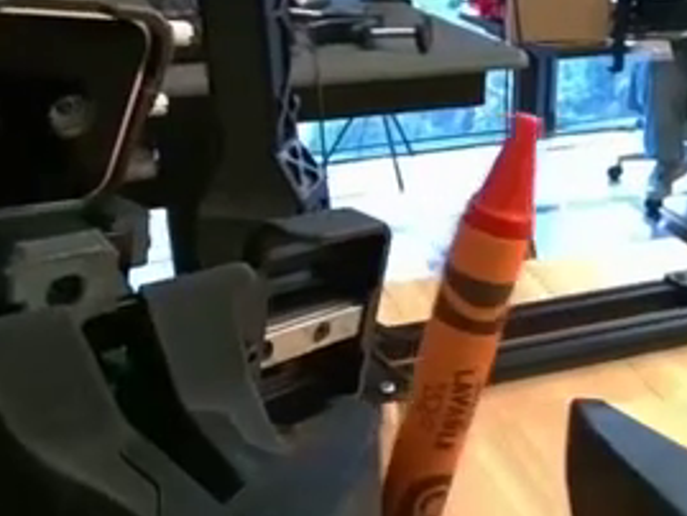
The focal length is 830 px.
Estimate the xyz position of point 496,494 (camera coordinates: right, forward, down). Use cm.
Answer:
(9.1, 47.8, 14.0)

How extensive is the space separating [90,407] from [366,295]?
0.323 feet

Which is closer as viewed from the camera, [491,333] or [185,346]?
[491,333]

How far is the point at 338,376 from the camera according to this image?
0.23m

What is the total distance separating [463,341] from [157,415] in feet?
0.25

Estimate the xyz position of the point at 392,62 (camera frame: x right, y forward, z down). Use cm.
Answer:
(5.7, 94.4, -22.0)

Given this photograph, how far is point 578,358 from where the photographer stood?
1.964 ft

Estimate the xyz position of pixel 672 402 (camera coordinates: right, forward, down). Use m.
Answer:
(0.227, 0.548, 0.099)

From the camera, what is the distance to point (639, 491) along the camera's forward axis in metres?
0.08

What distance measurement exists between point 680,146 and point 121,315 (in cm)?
293.7

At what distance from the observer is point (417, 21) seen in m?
1.05

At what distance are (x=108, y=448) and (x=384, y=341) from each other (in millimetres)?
500

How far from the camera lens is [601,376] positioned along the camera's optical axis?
23.02 inches

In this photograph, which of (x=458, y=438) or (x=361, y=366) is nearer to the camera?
(x=458, y=438)

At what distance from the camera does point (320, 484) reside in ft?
0.25

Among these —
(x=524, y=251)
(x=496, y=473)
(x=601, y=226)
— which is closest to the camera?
(x=524, y=251)

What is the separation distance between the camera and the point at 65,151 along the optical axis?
16.4 cm

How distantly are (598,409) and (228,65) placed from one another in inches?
14.74

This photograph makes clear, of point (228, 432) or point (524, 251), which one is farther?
point (228, 432)

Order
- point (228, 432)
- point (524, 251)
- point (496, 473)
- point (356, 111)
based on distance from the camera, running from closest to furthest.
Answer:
point (524, 251) → point (228, 432) → point (496, 473) → point (356, 111)

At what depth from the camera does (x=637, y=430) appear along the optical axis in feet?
0.29

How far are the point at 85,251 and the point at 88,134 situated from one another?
2.3 cm

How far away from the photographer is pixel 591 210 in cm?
308.1
